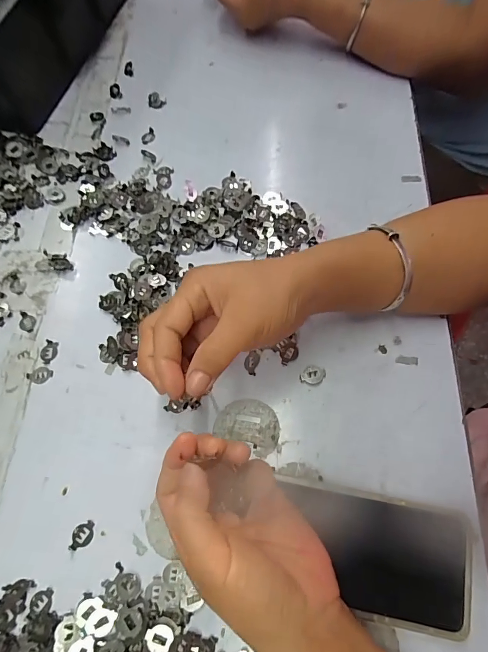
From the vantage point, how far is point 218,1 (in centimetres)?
56.2

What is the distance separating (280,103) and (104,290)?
0.315 metres

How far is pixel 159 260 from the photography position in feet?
1.284

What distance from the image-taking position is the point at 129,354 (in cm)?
34.7

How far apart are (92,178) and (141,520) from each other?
37.2cm

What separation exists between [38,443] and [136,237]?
0.220 meters

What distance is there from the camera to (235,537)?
19.2 cm

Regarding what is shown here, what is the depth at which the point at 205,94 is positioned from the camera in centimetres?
52.9

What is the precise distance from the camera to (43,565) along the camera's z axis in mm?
266

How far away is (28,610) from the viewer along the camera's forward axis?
0.825 ft

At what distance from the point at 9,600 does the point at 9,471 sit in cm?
9.6

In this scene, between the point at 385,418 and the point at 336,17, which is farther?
the point at 336,17

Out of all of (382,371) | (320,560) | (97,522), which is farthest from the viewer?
(382,371)

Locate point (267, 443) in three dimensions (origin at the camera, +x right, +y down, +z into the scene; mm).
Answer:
(20, 100, 294)

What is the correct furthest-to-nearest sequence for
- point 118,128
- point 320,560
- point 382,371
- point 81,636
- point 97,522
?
point 118,128
point 382,371
point 97,522
point 81,636
point 320,560

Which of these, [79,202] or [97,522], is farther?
[79,202]

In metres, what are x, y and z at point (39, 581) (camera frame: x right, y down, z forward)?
(-0.152, 0.193, 0.262)

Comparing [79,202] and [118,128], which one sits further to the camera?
[118,128]

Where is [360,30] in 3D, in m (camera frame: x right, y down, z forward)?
(0.141, -0.336, 0.499)

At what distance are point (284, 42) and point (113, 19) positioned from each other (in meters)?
0.250

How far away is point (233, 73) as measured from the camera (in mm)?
538

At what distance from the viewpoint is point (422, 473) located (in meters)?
0.269
